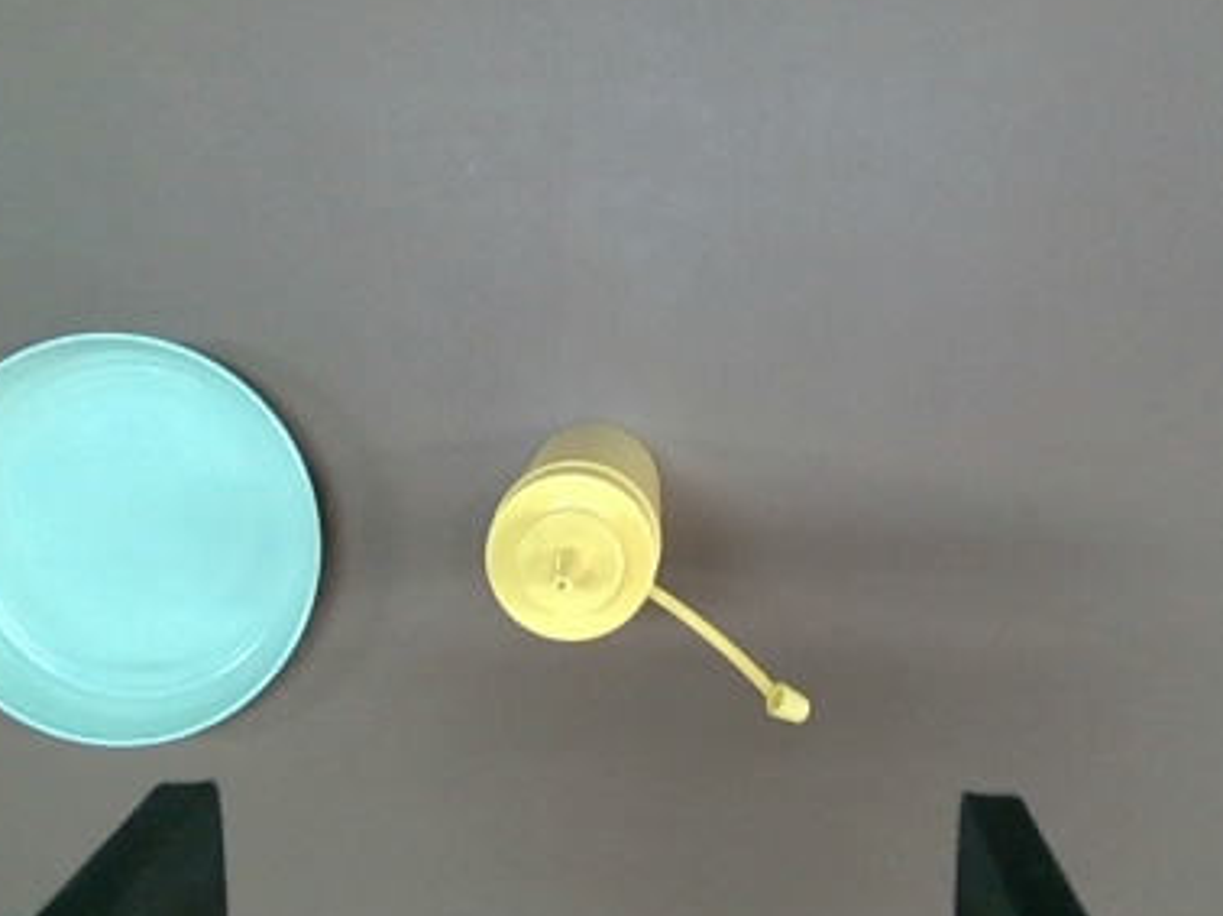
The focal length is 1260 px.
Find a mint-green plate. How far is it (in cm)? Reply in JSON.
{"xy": [111, 506], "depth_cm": 60.5}
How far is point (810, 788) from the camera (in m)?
0.616
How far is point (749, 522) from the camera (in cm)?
60.8
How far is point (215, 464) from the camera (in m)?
0.602
